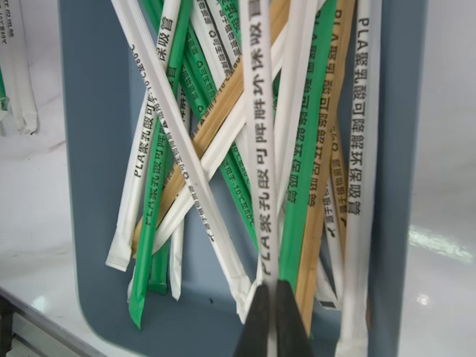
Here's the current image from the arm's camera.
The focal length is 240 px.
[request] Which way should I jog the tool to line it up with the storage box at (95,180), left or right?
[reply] Left, that's it.
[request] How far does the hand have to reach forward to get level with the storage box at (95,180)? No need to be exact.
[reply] The storage box at (95,180): 7 centimeters.
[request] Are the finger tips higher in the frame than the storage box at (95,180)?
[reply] No.
